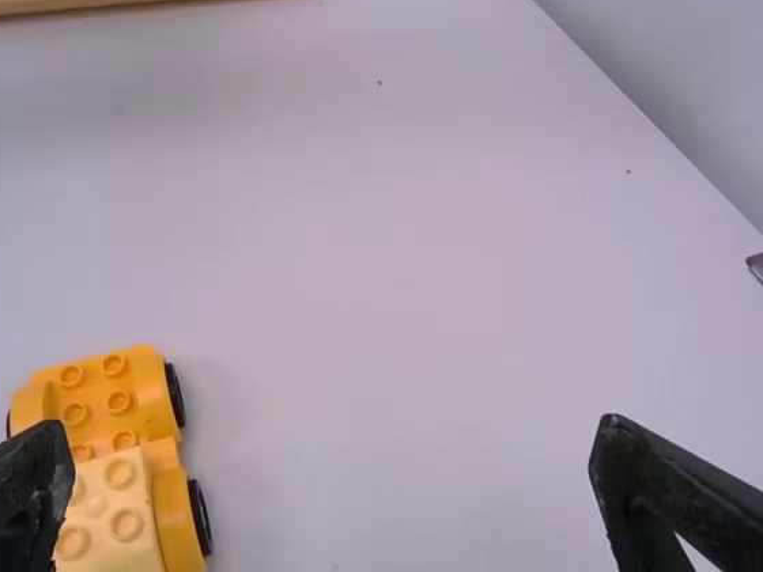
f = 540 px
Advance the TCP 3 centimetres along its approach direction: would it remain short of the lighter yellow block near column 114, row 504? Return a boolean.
True

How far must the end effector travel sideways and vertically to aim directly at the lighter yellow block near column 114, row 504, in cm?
Left: 6.9 centimetres, down: 7.2 centimetres

